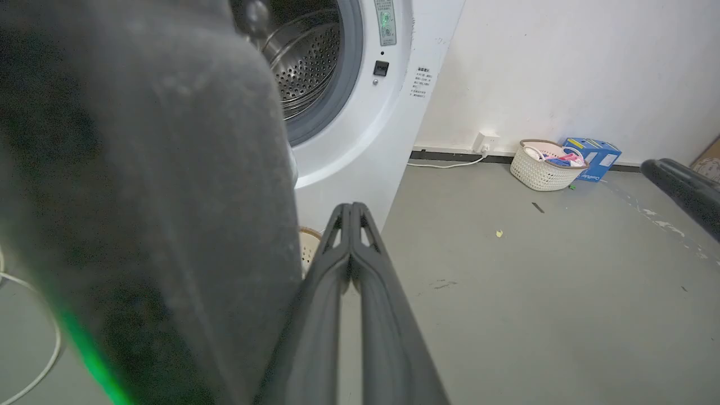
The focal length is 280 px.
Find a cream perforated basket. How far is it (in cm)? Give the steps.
Pixel: (546, 176)
Edge pixels: (514, 157), (577, 176)
Size in the image = √((577 − 514)² + (176 − 157)²) = 66 px
Actual size ≈ 27.7 cm
Depth = focal length × actual size ÷ size in the image = 280 × 27.7 ÷ 66 = 117.5 cm
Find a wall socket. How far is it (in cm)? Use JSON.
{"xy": [486, 141], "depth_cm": 123.2}
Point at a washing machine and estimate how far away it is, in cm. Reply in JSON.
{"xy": [353, 51], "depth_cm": 40.8}
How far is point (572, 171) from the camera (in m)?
1.19
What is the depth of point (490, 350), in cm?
61.5
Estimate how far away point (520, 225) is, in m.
1.01
